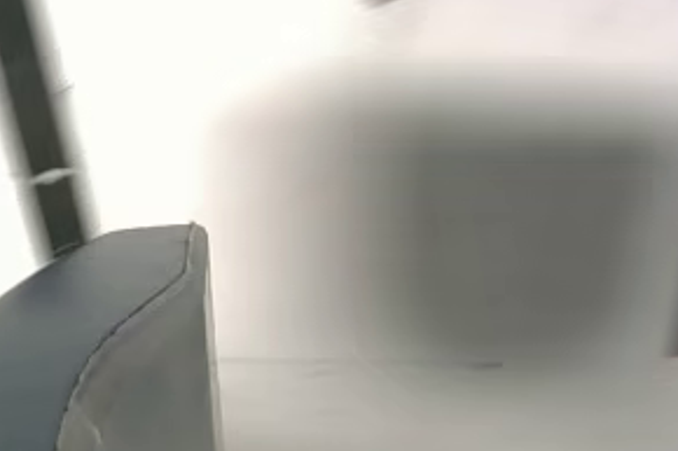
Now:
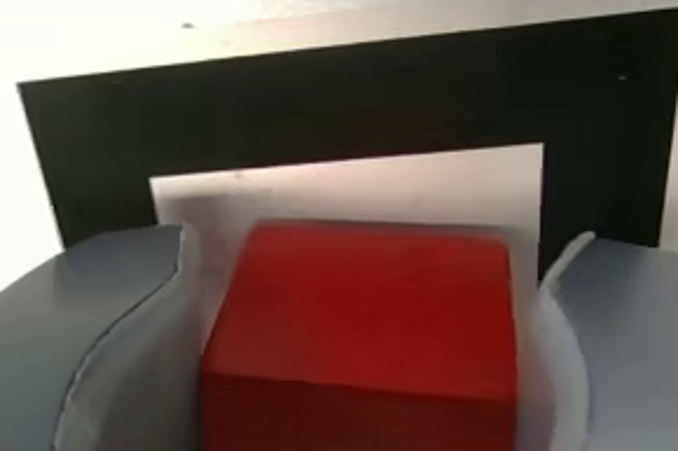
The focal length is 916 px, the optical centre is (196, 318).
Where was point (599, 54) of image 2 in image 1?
out of view
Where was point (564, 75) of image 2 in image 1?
out of view
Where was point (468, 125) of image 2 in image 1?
out of view
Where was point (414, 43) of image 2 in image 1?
out of view
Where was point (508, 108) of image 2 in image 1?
out of view
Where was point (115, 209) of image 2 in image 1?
out of view
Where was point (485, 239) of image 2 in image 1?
out of view
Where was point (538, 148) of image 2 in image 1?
out of view
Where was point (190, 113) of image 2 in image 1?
out of view
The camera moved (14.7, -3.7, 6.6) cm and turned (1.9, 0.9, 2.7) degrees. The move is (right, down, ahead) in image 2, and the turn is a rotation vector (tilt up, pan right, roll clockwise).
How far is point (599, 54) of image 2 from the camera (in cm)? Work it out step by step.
In image 1: out of view, so can't triangulate
Estimated depth ~ 12.9 cm
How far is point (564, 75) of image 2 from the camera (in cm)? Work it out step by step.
In image 1: out of view, so can't triangulate
Estimated depth ~ 13.1 cm
